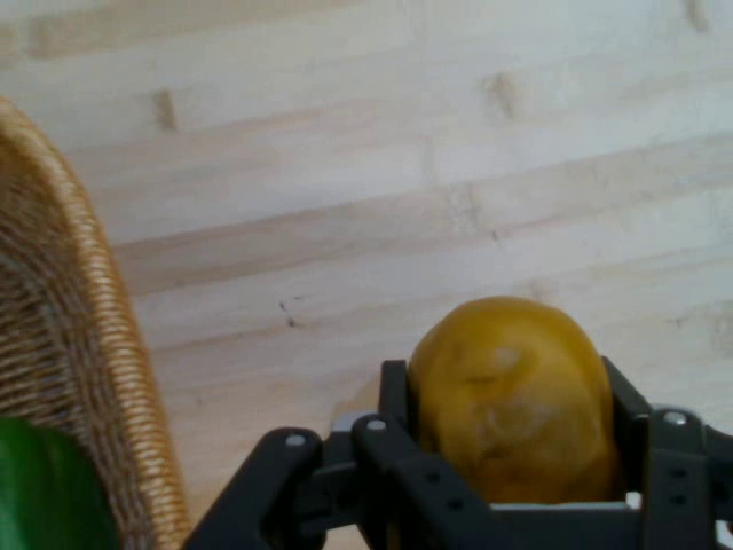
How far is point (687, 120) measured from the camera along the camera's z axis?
0.314 m

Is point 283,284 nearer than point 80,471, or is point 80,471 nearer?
point 80,471

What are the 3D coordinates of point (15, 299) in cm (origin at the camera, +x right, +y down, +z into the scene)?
(-14.7, 1.1, 29.2)

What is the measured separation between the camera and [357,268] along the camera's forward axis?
0.982 ft

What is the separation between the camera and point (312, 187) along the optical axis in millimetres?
310

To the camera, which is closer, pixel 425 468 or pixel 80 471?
pixel 425 468

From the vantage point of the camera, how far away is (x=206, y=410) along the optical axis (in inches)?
11.22

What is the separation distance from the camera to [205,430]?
0.283 m

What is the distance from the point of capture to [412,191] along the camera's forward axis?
308 mm

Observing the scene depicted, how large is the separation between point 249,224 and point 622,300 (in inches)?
6.43

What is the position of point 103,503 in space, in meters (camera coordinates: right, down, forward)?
(-0.098, 0.086, 0.261)

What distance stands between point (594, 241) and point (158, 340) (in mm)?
191

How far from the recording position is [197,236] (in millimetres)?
305

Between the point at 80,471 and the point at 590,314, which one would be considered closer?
the point at 80,471

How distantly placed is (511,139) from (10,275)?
225mm

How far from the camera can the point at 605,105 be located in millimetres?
317

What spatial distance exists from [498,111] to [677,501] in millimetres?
238
